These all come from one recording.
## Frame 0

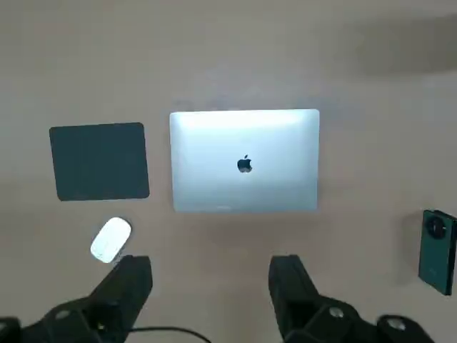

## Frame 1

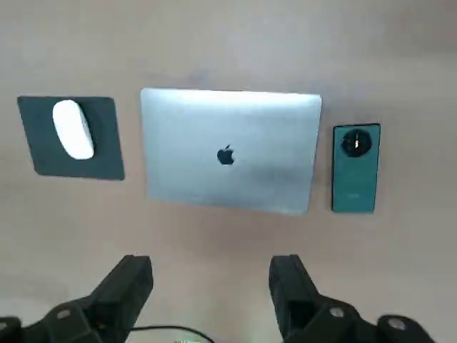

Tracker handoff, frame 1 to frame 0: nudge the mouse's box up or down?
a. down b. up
a. down
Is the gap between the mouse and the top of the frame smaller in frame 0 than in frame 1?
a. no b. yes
a. no
